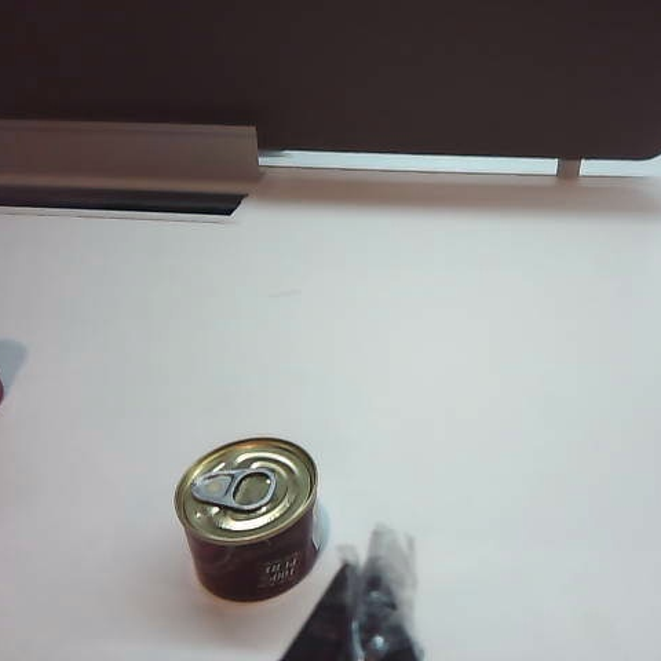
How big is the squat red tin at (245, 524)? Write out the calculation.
Physical size: about 6.2 cm
Edge pixels: (245, 439), (245, 599)
Size in the image = 599 - 439 = 160 px
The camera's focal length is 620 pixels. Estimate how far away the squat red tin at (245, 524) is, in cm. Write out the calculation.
Distance = focal length * physical size / size in the image = 620 * 6.2 / 160 = 24.0 cm
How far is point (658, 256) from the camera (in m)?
0.505
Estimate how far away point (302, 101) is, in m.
0.634
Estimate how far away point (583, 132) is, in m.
0.631
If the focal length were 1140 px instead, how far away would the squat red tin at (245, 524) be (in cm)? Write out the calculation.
Distance = focal length * physical size / size in the image = 1140 * 6.2 / 160 = 44.2 cm
